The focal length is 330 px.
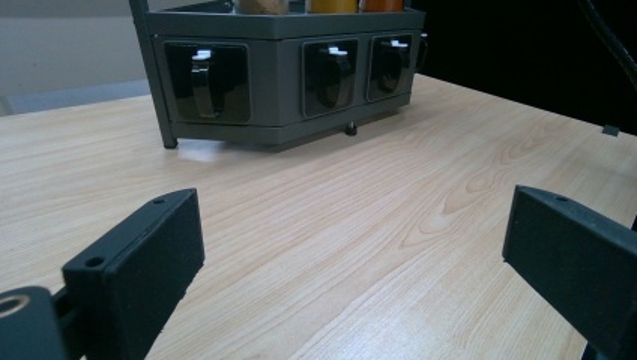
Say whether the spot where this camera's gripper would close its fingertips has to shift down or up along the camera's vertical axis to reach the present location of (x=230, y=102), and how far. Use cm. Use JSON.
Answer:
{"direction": "up", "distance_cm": 8.7}

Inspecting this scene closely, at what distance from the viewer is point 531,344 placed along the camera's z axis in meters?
0.192

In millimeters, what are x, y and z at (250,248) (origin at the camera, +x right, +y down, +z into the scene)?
(-52, 51, 249)

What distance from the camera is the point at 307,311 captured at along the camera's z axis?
204 millimetres

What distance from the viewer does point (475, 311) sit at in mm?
210

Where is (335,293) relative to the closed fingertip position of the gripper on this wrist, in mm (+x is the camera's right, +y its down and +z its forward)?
(2, 67, 103)

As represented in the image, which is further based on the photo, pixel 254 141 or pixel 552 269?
pixel 254 141

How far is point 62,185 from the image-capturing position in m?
0.313

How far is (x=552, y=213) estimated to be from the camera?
0.081 meters

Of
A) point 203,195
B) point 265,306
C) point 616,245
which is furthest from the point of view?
point 203,195

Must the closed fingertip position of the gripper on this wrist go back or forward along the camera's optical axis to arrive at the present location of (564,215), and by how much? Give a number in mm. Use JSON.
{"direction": "back", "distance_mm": 35}

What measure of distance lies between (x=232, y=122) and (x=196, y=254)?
0.273m

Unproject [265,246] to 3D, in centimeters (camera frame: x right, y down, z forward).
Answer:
(-4.1, 5.0, 25.1)

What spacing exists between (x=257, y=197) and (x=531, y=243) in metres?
0.246

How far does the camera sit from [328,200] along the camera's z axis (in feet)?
1.013

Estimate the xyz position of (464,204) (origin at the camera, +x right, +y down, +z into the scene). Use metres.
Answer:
(0.141, 0.023, 0.315)

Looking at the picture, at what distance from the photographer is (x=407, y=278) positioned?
0.231 m

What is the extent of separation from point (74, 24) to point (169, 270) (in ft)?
5.393

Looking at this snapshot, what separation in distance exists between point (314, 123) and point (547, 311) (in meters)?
0.277

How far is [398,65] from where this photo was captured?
41.7 cm

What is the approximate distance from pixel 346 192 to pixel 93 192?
0.238 m

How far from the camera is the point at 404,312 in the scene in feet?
0.679

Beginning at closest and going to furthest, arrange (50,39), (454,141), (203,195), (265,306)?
(265,306) → (203,195) → (454,141) → (50,39)

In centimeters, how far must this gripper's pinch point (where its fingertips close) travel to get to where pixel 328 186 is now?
21.4

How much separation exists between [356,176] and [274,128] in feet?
0.334

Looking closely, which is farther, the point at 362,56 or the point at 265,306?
the point at 362,56
